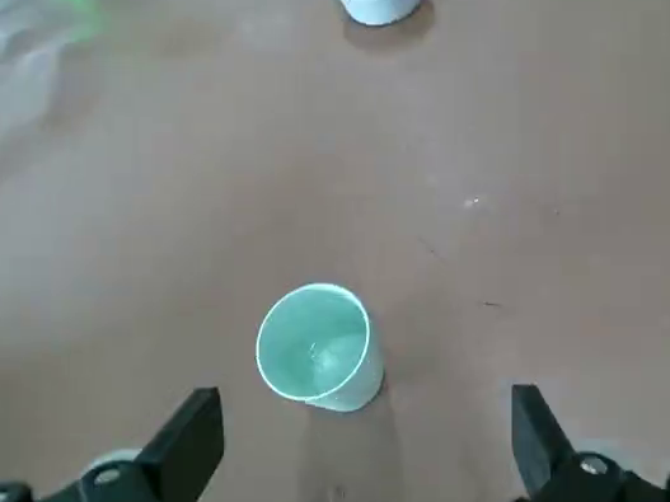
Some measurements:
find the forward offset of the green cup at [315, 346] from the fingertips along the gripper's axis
~212 millimeters

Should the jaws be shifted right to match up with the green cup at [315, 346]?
nope

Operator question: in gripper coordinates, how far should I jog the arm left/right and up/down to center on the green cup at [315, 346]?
55 millimeters to the left, 69 millimeters down

